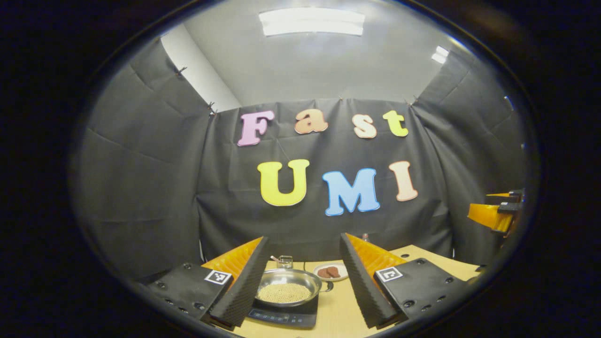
- Which is at a greater distance from the camera, the point at (227, 211) or the point at (215, 80)?
a: the point at (215, 80)
b: the point at (227, 211)
- a
- Which is at a greater distance from the camera, the point at (286, 77) or the point at (337, 218)?
a: the point at (286, 77)
b: the point at (337, 218)
- a
- From this vantage point, how far off is the point at (415, 182)?
a: 416 mm
b: 601 mm
c: 870 mm
- c
